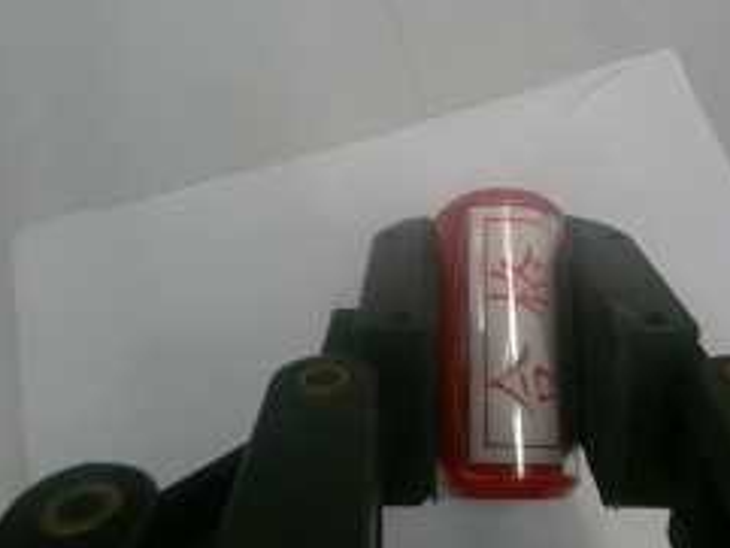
Q1. Tell which is farther away: point <134, 183> or point <701, 222>.
A1. point <134, 183>

Q2. What's the z-distance of point <171, 264> from the camera (centimeters)? Digits only.
A2. 14.4

Q3. At what distance from the camera does point <80, 401> appear (centimeters)? Digits only.
A3. 14.0

Q4. Find the depth of point <716, 28>. Answer in centimeters. Digits only.
A4. 14.3

